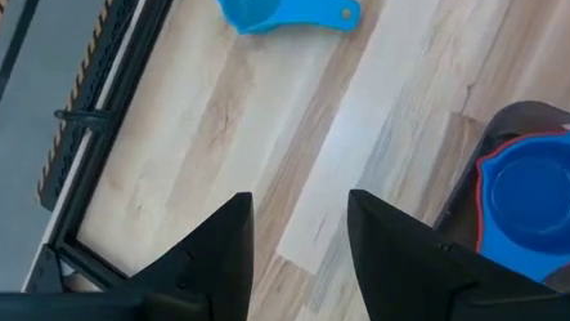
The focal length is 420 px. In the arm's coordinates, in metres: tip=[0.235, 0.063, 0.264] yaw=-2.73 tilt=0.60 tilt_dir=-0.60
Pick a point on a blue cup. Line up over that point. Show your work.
Blue cup: pixel (553, 196)
Where the gripper would land: (383, 204)
Offset right in the image: about 0.126 m
Offset up in the image: about 0.005 m
Image right, in the arm's axes = (cos(yaw), sin(yaw)) = (cos(-2.73), sin(-2.73)) = (-0.916, -0.400)
Image up, in the arm's axes = (-sin(yaw), cos(yaw)) = (0.400, -0.916)
Move = offset right * image right + offset up * image up = 0.126 * (-0.916, -0.400) + 0.005 * (0.400, -0.916) = (-0.113, -0.055) m
New position = tip + move = (0.235, 0.063) + (-0.113, -0.055) = (0.122, 0.008) m
Length of the move = sqrt((-0.113)^2 + (-0.055)^2) = 0.126 m
Lined up to begin with (within 0.02 m)? 0.126 >= 0.02, so no
